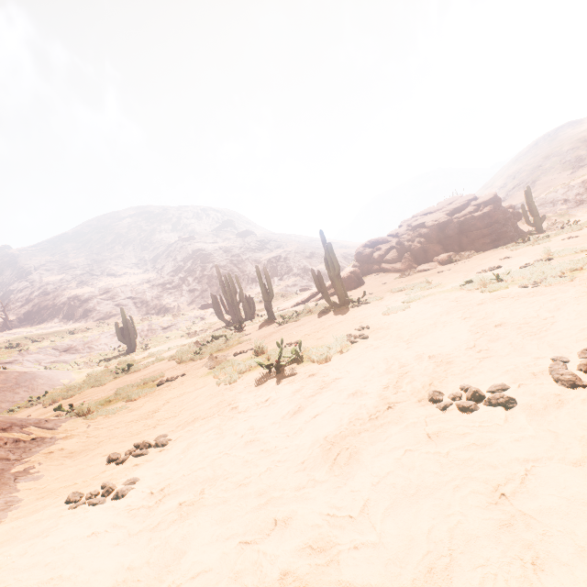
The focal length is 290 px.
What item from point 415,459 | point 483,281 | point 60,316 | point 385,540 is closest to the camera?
point 385,540

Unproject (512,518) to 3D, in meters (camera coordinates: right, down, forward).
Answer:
(1.19, 1.22, 1.60)

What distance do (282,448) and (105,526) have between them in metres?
1.58

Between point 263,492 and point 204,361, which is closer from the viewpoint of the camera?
point 263,492

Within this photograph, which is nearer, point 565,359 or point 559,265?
point 565,359

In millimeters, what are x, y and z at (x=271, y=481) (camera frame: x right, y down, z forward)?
(-196, 1636, 2561)

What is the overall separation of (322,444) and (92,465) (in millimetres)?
3313

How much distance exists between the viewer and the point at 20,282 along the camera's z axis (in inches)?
2648

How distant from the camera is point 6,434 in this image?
478 centimetres

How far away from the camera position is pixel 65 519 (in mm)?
2578

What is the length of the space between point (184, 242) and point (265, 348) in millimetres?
70400

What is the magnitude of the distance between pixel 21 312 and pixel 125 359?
191 feet

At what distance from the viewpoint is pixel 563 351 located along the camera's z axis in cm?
326

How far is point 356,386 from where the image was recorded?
4.05 m

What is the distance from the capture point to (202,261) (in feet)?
207

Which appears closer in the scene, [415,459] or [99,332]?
[415,459]

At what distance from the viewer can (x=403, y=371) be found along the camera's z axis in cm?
400

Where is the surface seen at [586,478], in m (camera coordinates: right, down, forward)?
(1.70, 1.07, 1.70)

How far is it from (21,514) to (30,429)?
3127 mm

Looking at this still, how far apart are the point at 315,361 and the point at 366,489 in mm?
3792

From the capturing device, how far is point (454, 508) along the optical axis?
1.74 meters

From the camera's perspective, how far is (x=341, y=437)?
9.48 ft

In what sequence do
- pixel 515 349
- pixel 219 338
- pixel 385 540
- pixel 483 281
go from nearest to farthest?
pixel 385 540
pixel 515 349
pixel 483 281
pixel 219 338
